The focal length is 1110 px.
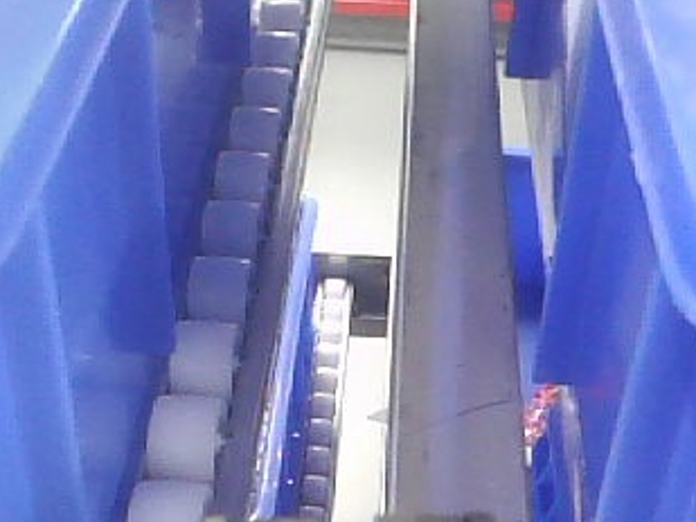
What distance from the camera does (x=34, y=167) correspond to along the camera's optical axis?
168mm

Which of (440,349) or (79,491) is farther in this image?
(440,349)

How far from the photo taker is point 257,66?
1.766 feet

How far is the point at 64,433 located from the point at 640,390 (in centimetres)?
11.5

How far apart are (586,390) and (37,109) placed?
0.19 m

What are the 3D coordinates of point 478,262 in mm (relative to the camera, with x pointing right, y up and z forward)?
(43, 0, 368)

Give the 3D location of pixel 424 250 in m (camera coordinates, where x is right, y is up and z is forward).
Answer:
(0.026, 0.003, 0.372)

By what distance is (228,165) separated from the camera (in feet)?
1.54

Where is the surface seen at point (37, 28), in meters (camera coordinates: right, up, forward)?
(-0.051, 0.038, 0.185)

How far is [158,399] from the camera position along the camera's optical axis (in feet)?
1.17

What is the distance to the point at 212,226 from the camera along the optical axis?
43.9 centimetres

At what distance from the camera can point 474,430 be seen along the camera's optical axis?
12.20 inches

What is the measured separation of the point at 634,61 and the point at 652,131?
0.81 inches

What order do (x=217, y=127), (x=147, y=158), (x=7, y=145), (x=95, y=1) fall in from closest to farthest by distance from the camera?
(x=7, y=145) < (x=95, y=1) < (x=147, y=158) < (x=217, y=127)

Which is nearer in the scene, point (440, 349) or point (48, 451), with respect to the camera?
point (48, 451)

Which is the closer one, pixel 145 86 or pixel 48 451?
pixel 48 451

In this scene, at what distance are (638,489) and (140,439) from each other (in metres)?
0.17

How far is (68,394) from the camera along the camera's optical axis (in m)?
0.22

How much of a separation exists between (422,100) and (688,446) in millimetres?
272

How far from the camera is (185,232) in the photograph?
1.312ft

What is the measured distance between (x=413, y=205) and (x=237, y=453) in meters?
0.11

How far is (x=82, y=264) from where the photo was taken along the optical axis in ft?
0.81

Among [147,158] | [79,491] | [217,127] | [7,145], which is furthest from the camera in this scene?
[217,127]
